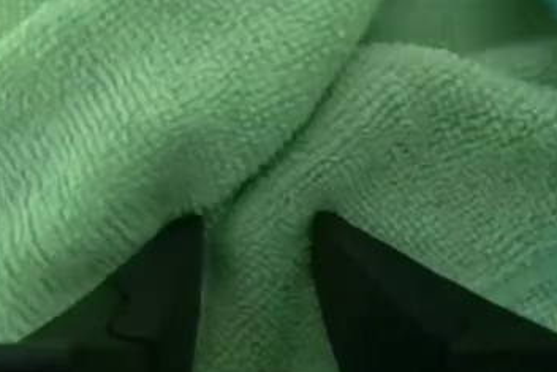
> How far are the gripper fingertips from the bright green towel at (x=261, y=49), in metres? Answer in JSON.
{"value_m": 0.041}
